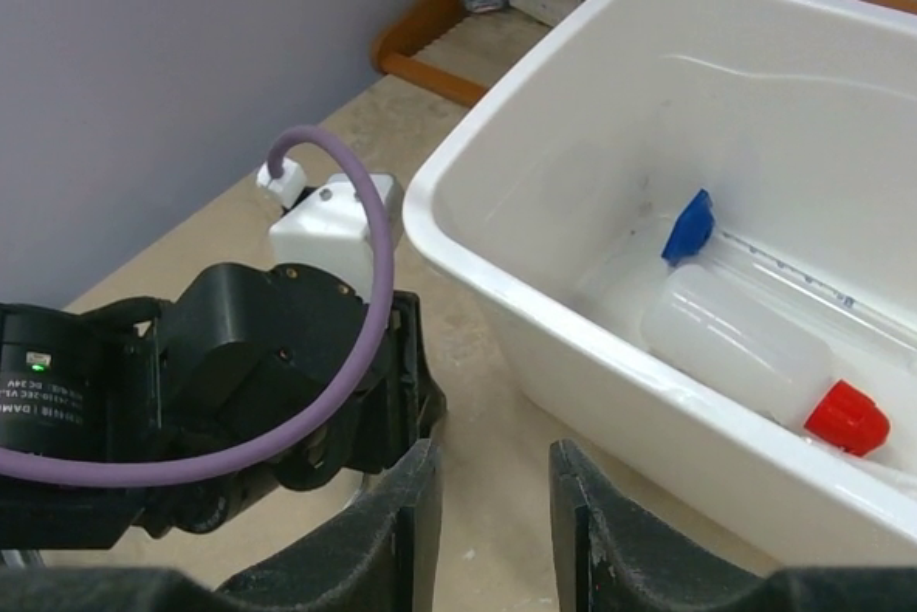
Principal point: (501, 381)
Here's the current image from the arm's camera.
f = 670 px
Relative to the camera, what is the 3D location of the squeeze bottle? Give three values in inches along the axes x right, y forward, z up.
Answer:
(4.9, 15.8, 1.2)
